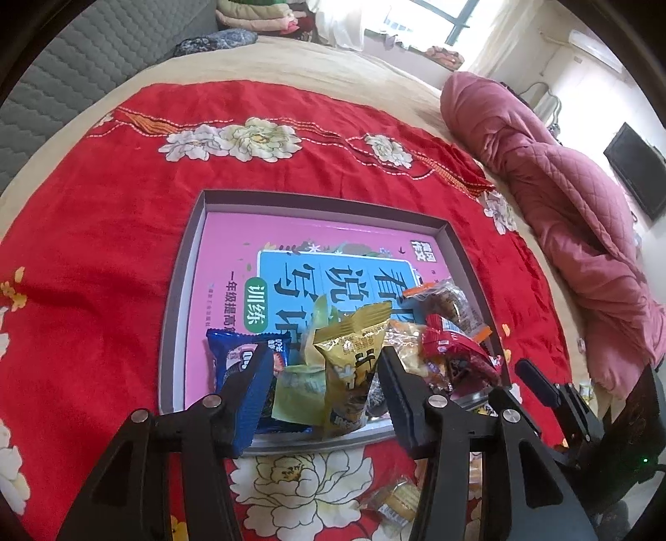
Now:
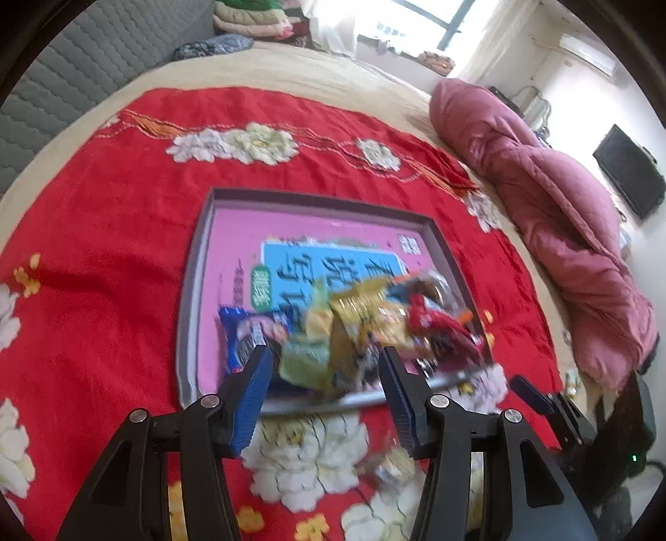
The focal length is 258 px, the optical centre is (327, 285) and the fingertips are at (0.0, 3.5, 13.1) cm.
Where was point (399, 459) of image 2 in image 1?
[405, 495]
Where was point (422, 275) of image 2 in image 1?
[438, 286]
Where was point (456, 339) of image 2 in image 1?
[474, 363]
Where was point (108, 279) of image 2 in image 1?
[90, 296]
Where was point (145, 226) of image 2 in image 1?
[130, 234]
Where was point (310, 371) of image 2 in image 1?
[307, 406]
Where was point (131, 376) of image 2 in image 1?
[114, 403]
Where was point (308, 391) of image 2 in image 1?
[305, 428]
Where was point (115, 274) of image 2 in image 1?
[97, 289]
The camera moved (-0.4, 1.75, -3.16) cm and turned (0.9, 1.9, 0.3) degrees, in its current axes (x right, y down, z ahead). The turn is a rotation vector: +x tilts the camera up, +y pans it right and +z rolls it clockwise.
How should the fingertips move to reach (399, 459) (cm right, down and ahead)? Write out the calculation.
Same point in image 1: (405, 495)
Lens distortion: too large to triangulate
Depth ~ 17.1 cm
Right of the camera ~ 6.0 cm
Down from the camera ~ 14.4 cm
From the fingertips = (right, down, depth) - fingertips = (6.0, 14.4, 17.1) - (0.0, 3.5, 13.1) = (6.0, 10.9, 4.0) cm
If I closed now, would that point be between the fingertips? no
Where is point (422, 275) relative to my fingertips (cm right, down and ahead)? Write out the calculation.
Same point in image 1: (438, 286)
Lens distortion: too large to triangulate
Depth ~ 27.1 cm
Right of the camera ~ 10.5 cm
Down from the camera ~ -1.1 cm
From the fingertips = (right, down, depth) - fingertips = (10.5, -1.1, 27.1) - (0.0, 3.5, 13.1) = (10.5, -4.6, 14.0) cm
If I closed now, would that point be between the fingertips? no
